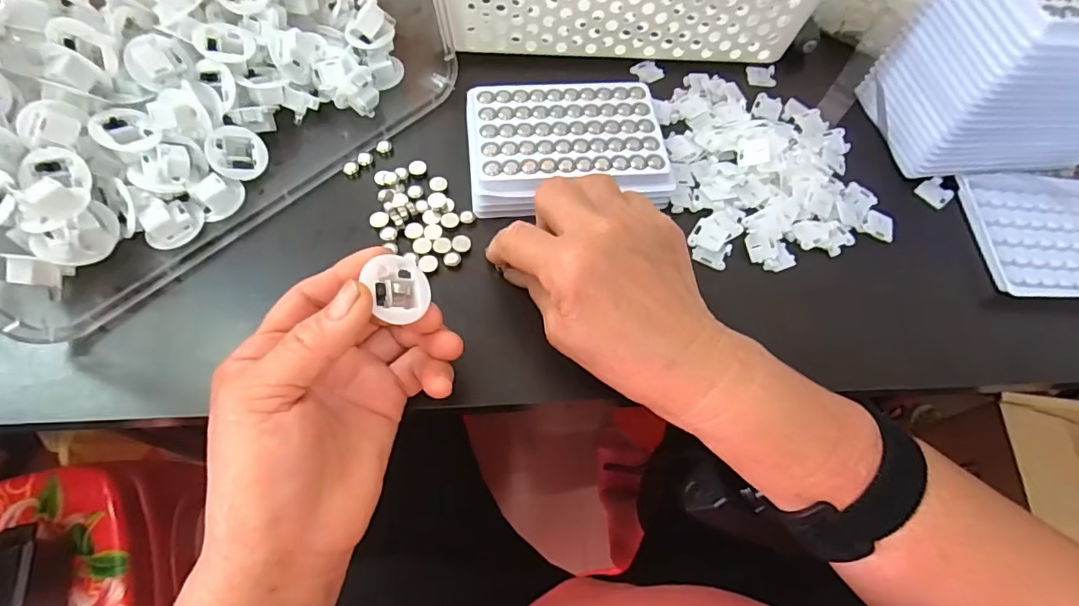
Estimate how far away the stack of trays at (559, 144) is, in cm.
34.6
